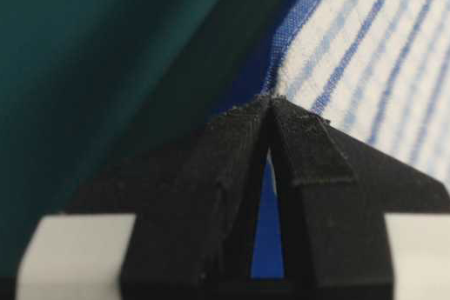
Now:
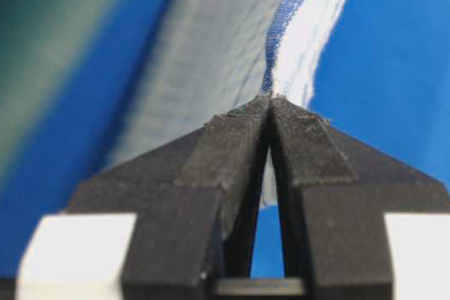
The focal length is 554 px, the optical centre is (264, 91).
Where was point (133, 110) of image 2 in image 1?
hidden
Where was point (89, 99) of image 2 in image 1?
hidden
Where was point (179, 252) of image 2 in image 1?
on the gripper
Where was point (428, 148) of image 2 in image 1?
out of view
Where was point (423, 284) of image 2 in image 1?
on the gripper
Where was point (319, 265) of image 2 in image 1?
on the gripper
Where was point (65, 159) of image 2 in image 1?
hidden
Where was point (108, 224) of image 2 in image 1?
on the gripper
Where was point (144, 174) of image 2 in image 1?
on the gripper
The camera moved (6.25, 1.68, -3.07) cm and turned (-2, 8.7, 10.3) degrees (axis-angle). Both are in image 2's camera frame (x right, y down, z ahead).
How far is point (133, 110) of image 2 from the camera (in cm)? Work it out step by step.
Match in image 1: hidden, so can't triangulate
Depth by eye ≈ 37.1 cm
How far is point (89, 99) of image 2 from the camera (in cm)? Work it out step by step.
Match in image 1: hidden, so can't triangulate
Depth by eye ≈ 37.8 cm
